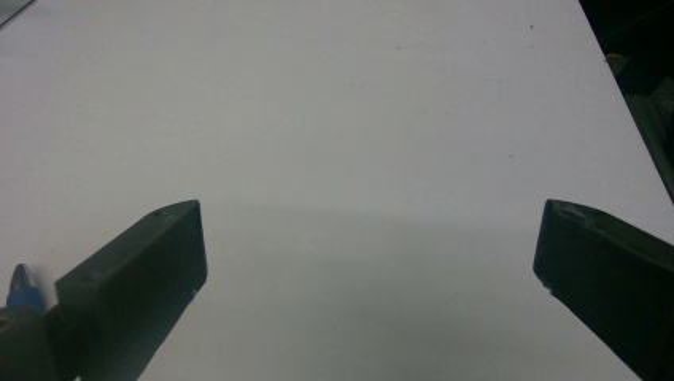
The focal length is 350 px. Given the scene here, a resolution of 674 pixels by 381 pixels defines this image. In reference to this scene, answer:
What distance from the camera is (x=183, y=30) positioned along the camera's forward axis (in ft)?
0.918

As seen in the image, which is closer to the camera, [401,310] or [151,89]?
[401,310]

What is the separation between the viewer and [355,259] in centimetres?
16.0

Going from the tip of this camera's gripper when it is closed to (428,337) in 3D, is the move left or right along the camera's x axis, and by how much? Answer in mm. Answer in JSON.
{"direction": "right", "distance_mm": 28}

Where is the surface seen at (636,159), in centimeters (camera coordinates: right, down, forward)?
(15.9, -1.6, 18.2)

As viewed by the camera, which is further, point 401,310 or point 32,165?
point 32,165

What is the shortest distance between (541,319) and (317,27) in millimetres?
242

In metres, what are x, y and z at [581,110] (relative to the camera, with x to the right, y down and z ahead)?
(0.146, -0.047, 0.204)

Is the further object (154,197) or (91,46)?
(91,46)

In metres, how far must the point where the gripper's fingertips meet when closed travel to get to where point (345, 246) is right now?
0.056

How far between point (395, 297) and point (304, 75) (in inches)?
6.31

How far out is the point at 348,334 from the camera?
0.467 feet

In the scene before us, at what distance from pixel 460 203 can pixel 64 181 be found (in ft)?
0.724

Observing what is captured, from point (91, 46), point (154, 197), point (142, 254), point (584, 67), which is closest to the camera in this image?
point (142, 254)

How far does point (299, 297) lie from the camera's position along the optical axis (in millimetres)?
152

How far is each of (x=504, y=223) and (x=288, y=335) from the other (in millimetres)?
113

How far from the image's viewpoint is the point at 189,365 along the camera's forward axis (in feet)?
0.456

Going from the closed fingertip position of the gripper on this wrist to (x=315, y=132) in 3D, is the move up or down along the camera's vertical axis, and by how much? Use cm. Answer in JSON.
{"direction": "up", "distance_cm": 4.1}

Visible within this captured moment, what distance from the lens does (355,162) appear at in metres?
0.192

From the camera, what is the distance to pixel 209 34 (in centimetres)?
27.4

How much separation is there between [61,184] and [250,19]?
0.184m

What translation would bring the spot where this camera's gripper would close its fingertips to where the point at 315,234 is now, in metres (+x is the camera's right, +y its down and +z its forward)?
(-0.019, 0.015, 0.057)

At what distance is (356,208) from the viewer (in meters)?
0.176

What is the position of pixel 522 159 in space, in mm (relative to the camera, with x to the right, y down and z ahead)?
(101, -16, 187)

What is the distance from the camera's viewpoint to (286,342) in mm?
142

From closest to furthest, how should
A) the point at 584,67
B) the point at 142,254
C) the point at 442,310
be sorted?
the point at 142,254 < the point at 442,310 < the point at 584,67

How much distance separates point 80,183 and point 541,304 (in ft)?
0.801
